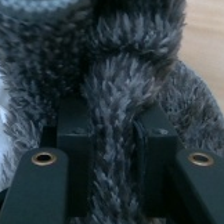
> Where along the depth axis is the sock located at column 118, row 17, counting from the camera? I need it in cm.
8.5
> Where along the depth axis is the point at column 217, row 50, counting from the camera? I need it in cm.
24.2
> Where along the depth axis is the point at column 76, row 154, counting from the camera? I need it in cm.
7.6
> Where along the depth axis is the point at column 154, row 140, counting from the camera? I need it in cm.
7.7
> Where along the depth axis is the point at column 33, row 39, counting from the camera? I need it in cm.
7.5
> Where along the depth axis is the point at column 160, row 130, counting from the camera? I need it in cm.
7.8
